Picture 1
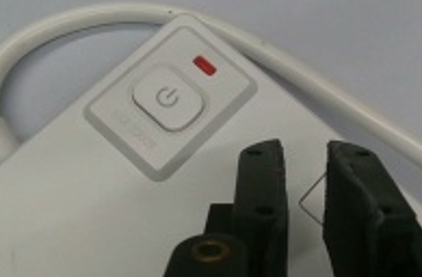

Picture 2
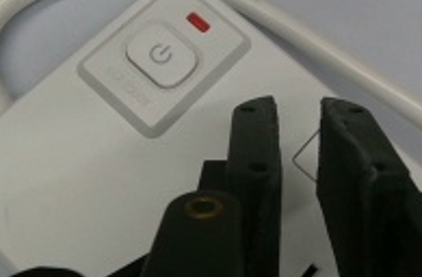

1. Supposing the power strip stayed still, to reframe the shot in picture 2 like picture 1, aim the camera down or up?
Up.
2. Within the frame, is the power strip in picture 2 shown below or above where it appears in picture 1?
Above.
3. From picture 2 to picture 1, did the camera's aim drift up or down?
Up.
